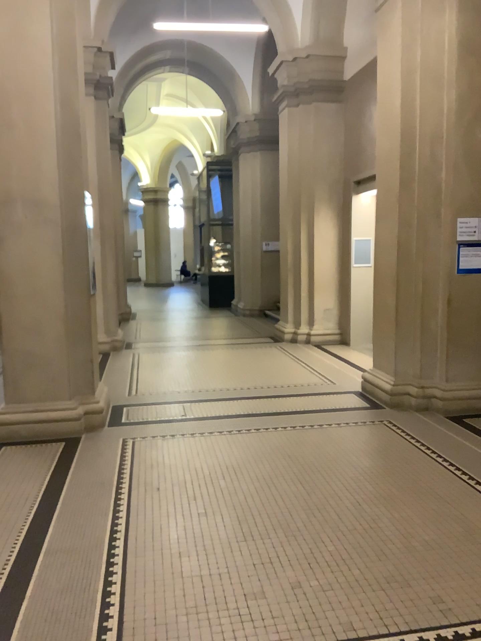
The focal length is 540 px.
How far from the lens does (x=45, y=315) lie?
14.8 feet

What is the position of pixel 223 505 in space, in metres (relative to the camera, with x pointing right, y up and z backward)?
(-0.10, -1.16, -3.24)

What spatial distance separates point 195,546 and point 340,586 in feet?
2.54

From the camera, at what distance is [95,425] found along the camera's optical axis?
4.70 meters

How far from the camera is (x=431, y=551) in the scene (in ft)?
8.97

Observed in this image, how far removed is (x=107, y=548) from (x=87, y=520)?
34 centimetres

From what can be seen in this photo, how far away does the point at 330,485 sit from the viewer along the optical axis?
3.51 metres

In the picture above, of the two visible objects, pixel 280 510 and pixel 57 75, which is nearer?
pixel 280 510

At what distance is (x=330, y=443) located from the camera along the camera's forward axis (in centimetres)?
427

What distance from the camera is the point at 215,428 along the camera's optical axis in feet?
15.2

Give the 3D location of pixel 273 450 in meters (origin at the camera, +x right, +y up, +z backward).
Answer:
(0.26, -1.06, -4.13)

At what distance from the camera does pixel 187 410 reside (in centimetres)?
499

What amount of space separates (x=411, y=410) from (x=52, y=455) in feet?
10.2

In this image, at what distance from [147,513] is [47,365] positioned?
194 cm

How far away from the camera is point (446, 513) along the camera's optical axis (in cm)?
312

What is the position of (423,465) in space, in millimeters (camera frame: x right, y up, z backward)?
(1295, -1073, -3783)

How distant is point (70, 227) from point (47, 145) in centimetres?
68

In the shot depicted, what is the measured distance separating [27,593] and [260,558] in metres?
1.09

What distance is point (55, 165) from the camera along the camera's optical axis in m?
4.39
